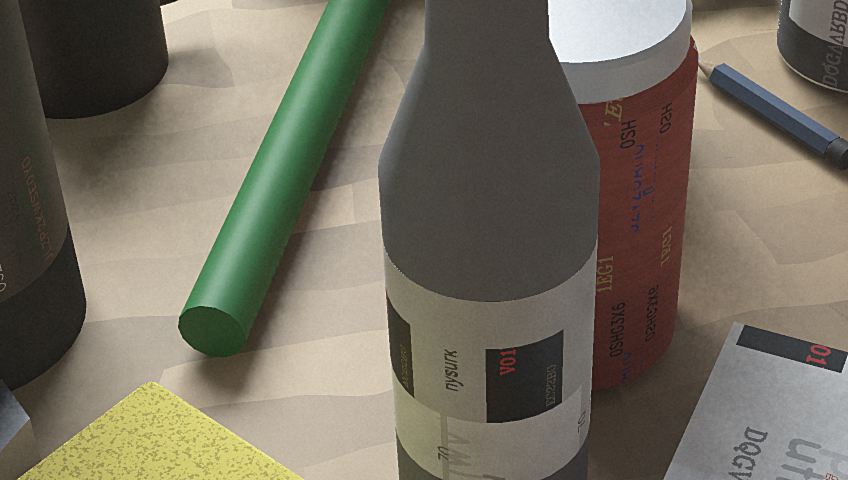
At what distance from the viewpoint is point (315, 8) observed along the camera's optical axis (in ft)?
2.50

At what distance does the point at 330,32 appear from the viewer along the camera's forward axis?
700 millimetres

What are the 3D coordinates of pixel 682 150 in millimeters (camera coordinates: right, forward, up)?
(81, 518, 28)

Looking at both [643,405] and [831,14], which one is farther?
[831,14]

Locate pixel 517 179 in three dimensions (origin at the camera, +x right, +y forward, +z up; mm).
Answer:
(24, 417, 15)

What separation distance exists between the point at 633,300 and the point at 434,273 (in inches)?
4.89

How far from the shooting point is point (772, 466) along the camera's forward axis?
0.50 m

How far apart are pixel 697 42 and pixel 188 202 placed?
23.9cm

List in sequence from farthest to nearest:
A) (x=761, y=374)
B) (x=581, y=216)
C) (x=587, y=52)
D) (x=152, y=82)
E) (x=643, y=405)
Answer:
1. (x=152, y=82)
2. (x=643, y=405)
3. (x=761, y=374)
4. (x=587, y=52)
5. (x=581, y=216)

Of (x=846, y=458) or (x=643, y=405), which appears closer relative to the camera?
(x=846, y=458)

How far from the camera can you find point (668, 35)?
1.601 ft

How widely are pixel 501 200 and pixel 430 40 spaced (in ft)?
0.14

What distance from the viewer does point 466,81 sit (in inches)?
16.06

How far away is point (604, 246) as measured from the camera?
0.52 m

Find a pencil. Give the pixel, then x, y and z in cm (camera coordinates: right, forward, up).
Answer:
(777, 112), at (14.5, 67.3, 5.2)

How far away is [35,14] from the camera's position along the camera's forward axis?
0.67m

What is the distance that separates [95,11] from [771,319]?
298mm

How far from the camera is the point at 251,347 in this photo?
23.30 inches
